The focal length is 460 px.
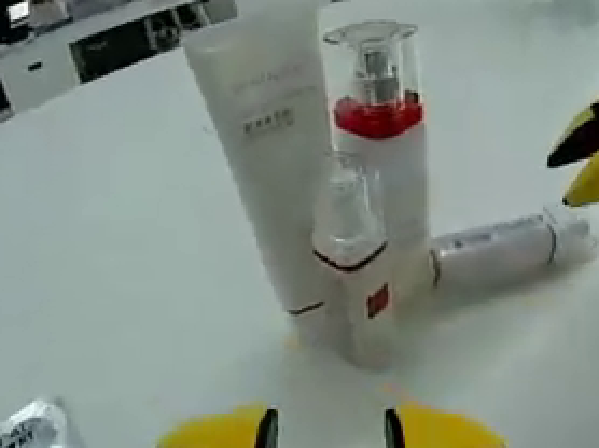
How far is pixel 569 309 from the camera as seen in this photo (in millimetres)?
244

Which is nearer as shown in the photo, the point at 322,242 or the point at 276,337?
the point at 322,242

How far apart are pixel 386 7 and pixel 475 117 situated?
2.293ft

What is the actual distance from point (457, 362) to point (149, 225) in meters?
0.295

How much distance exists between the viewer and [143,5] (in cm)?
260.7

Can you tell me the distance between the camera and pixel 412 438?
9.1cm

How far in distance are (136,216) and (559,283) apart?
370 millimetres

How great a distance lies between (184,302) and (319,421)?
139 mm

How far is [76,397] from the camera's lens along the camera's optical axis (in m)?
0.258

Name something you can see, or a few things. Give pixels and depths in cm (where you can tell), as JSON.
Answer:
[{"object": "clear bottle", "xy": [496, 248]}, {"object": "round white table", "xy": [130, 238], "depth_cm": 39.7}, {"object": "red collar", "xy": [373, 117], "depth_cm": 21.0}, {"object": "red label", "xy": [378, 298], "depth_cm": 21.4}, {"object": "white tube", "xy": [259, 162], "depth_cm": 19.3}]

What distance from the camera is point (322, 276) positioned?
23.4 cm

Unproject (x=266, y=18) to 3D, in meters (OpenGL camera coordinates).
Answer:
(-0.014, 0.083, -0.170)

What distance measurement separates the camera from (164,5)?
91.62 inches

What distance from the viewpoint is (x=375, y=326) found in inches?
8.75

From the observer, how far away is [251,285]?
32.1 cm

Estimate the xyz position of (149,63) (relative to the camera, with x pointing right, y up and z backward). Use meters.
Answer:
(-0.348, 0.364, -0.962)

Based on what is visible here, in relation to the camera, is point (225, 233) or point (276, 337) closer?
point (276, 337)

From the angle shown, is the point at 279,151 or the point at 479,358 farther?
the point at 479,358
